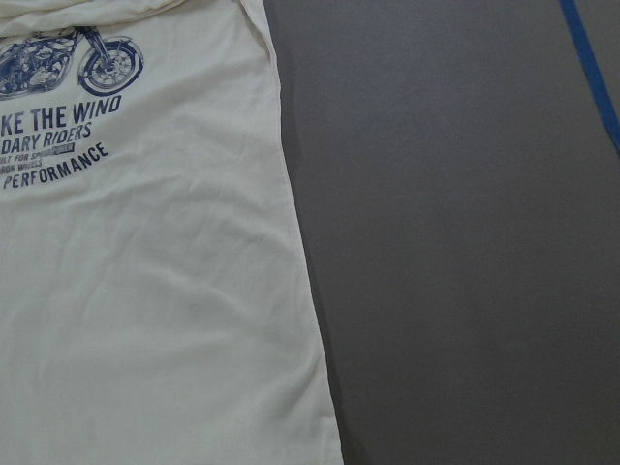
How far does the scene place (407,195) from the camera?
11.31 inches

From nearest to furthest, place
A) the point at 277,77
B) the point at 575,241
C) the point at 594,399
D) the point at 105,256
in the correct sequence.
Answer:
the point at 594,399 → the point at 575,241 → the point at 105,256 → the point at 277,77

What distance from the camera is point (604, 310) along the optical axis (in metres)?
0.255

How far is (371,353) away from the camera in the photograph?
263mm

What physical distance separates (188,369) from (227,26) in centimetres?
24.9

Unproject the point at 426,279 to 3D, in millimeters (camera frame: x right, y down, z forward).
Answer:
(70, 29, 271)

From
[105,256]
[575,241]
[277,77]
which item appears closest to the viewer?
[575,241]

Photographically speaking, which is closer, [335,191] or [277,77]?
[335,191]

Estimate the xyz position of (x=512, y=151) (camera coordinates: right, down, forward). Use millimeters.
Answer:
(129, -51, 287)

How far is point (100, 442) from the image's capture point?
26.3cm

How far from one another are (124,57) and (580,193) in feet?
1.086

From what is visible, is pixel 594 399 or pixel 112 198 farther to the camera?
pixel 112 198

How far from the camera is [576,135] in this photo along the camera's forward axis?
0.286 metres

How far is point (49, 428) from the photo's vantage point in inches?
10.55

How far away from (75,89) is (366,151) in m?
0.221

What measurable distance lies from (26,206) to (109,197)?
60 mm

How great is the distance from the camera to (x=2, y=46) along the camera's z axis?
35.6 centimetres

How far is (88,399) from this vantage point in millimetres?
271

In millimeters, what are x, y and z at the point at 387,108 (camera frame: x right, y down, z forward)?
(52, -84, 306)

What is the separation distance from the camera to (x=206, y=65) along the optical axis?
0.330m

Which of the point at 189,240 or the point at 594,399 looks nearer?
the point at 594,399

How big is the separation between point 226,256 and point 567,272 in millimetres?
207

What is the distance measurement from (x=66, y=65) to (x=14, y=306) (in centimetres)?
18.4
